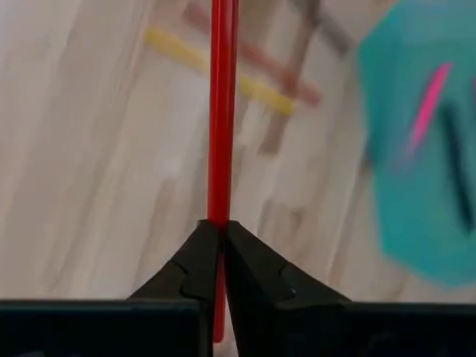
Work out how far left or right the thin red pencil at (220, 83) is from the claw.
Left: 0.3 centimeters
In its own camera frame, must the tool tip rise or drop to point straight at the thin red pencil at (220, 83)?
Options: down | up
up
